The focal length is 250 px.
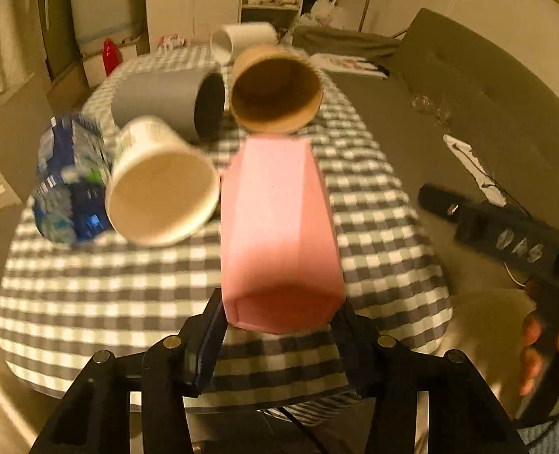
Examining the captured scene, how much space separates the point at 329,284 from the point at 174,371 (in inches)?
2.47

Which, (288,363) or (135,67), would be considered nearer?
(288,363)

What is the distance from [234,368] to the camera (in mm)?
121

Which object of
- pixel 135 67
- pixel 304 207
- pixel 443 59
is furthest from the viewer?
pixel 443 59

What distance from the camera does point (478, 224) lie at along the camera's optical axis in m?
0.080

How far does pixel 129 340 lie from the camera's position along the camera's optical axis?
0.119 meters

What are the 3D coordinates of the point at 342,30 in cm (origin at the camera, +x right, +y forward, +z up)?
(30.4, 89.6, 95.2)

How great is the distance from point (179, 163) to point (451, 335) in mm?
225

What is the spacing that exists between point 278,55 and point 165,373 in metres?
0.226

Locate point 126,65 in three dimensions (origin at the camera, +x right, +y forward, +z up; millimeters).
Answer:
(-311, 353, 332)

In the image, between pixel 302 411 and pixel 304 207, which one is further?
pixel 302 411

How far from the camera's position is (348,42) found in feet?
3.035

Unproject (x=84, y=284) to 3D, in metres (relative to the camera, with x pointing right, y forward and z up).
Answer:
(-0.139, 0.132, -0.040)

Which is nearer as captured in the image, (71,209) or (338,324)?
(338,324)

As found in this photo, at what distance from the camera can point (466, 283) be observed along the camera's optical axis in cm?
41.7

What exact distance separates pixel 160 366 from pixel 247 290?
0.041 m

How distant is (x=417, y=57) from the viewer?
81.2 cm

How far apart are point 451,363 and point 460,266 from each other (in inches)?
20.13

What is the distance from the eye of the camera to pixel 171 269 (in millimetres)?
150

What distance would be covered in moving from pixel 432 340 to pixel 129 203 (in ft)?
0.718

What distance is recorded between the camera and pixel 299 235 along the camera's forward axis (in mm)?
97

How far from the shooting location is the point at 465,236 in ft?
0.283

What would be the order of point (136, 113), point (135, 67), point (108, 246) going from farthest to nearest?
point (135, 67), point (136, 113), point (108, 246)
